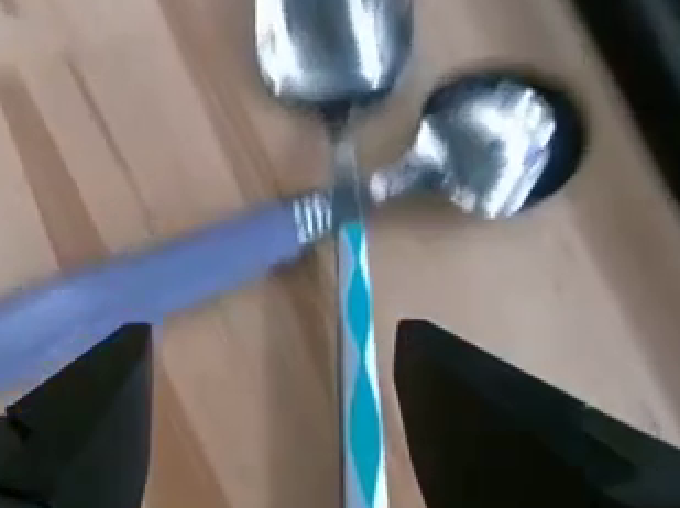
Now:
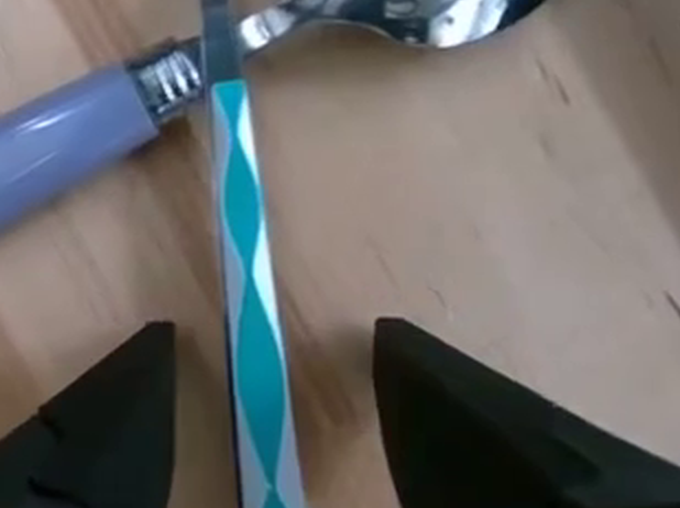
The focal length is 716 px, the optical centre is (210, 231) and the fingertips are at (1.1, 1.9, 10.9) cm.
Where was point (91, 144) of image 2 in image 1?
[252, 259]
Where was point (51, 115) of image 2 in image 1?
[227, 236]
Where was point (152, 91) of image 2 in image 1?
[299, 223]
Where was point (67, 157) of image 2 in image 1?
[234, 267]
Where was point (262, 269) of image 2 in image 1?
[372, 363]
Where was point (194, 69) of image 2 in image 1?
[328, 211]
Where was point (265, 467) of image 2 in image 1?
[365, 494]
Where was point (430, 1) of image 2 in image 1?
[484, 180]
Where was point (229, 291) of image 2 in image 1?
[346, 375]
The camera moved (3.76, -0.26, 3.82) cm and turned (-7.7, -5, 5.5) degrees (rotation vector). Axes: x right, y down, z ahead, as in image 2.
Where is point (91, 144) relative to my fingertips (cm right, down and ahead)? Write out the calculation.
In image 1: (252, 259)
Lens distortion: small
With the camera's turn undone = (252, 259) rotated by (7.7, 5, -5.5) degrees = (313, 155)
Parallax in x = 313 − 91 = 222 px
Pixels from centre = 313 − 210 = 103 px
Depth = (focal length × move right − pixels from centre × move ahead) / parallax = (716 × 3.76 − 103 × 3.82) / 222 = (2692.16 − 393.46) / 222 = 2298.7 / 222 = 10.4 cm
Right of the camera = (x − centre x) × depth / focal length = (91 − 210) × 10.4 / 716 = -1.7 cm
Down from the camera = (y − centre y) × depth / focal length = (144 − 231) × 10.4 / 716 = -1.3 cm
Offset = (right, down, depth) − fingertips = (-1.7, -1.3, 10.4) − (1.1, 1.9, 10.9) = (-2.8, -3.2, -0.5) cm
Between the fingers? no
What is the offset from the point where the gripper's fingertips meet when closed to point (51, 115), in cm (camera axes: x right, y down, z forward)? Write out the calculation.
In image 1: (227, 236)
Lens distortion: small
With the camera's turn undone = (227, 236) rotated by (7.7, 5, -5.5) degrees = (286, 134)
Parallax in x = 286 − 51 = 235 px
Pixels from centre = 286 − 210 = 76 px
Depth = (focal length × move right − pixels from centre × move ahead) / parallax = (716 × 3.76 − 76 × 3.82) / 235 = (2692.16 − 290.32) / 235 = 2401.84 / 235 = 10.2 cm
Right of the camera = (x − centre x) × depth / focal length = (51 − 210) × 10.2 / 716 = -2.3 cm
Down from the camera = (y − centre y) × depth / focal length = (115 − 231) × 10.2 / 716 = -1.7 cm
Offset = (right, down, depth) − fingertips = (-2.3, -1.7, 10.2) − (1.1, 1.9, 10.9) = (-3.4, -3.6, -0.7) cm
Between the fingers? no
